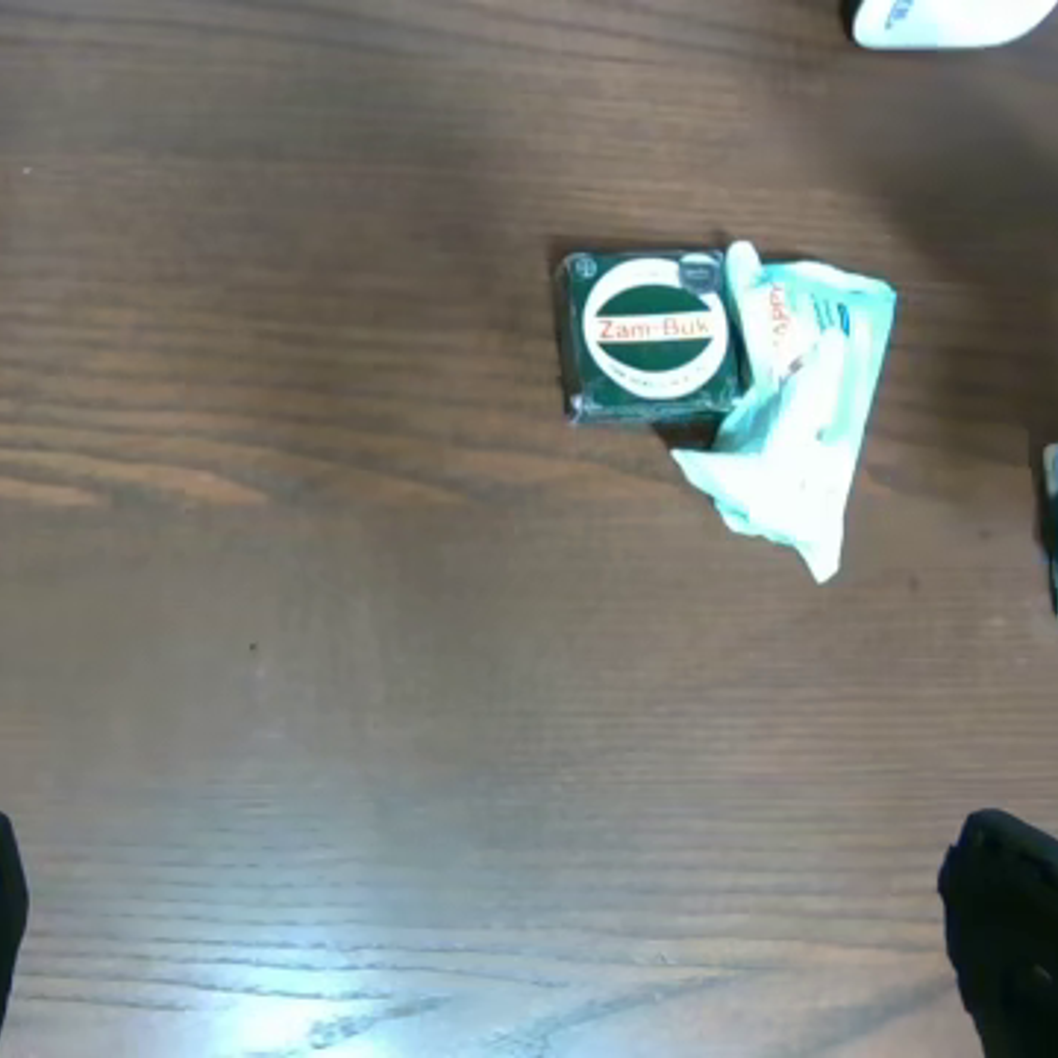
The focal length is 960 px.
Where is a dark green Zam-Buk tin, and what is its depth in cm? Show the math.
Location: (648, 336)
Opposite edges: (562, 337), (733, 337)
Apparent size = 733 − 562 = 171 px
Actual size ≈ 6.5 cm
Depth = focal length × actual size / apparent size = 960 × 6.5 / 171 = 36.5 cm
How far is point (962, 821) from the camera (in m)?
0.37
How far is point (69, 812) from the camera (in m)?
0.34
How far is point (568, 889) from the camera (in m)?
0.35
